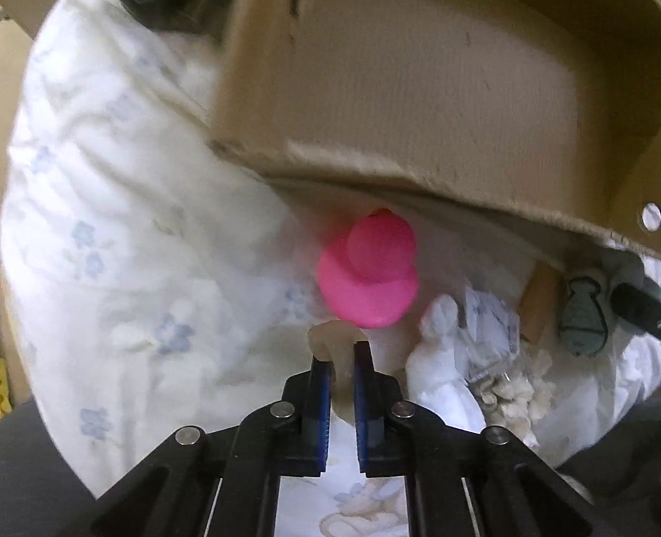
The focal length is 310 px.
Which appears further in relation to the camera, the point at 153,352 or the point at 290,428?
the point at 153,352

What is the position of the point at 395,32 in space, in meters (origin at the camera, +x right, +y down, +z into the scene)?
(0.036, -0.137, 0.137)

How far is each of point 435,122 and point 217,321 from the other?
0.155m

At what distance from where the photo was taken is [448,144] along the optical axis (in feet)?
0.504

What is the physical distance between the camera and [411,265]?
0.123 meters

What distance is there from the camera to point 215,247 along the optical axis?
13.7cm

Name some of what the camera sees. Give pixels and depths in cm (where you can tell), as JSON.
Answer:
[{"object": "small beige soft toy", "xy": [332, 333], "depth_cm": 12.3}, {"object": "grey-green fish plush", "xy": [585, 323], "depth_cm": 14.3}, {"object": "empty cardboard box", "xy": [445, 188]}, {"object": "pink soft toy", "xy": [370, 278], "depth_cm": 12.1}, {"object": "white plush", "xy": [440, 368], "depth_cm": 13.1}]

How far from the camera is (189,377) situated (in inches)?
5.37

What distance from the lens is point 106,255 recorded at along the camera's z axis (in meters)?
0.129

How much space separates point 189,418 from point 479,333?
152 mm

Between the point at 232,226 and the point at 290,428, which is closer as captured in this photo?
the point at 290,428

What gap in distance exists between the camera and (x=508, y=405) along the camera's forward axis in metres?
0.131

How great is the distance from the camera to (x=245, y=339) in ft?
0.463

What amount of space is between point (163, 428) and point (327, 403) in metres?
0.108

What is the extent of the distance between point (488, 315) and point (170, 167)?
175 millimetres

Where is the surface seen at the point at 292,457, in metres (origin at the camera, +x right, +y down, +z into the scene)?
(-0.010, 0.047, 0.066)

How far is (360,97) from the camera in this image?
144mm

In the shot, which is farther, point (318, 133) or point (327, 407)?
point (318, 133)
